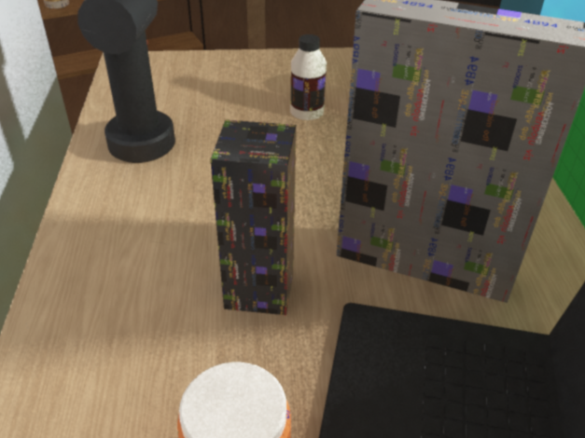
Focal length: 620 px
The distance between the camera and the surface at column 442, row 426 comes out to 551 mm.
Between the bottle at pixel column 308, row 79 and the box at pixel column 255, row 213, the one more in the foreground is the box.
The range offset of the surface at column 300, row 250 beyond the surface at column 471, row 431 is 189 mm.
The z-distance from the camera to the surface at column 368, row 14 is 532 mm.
